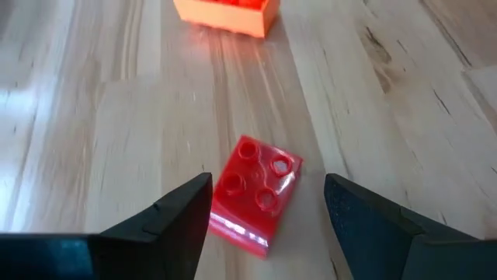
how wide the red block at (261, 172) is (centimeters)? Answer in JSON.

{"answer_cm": 3.1}

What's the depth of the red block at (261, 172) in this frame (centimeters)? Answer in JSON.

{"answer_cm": 11.4}

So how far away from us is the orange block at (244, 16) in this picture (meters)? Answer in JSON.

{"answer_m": 0.159}

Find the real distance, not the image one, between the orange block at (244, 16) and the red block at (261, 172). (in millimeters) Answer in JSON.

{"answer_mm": 104}

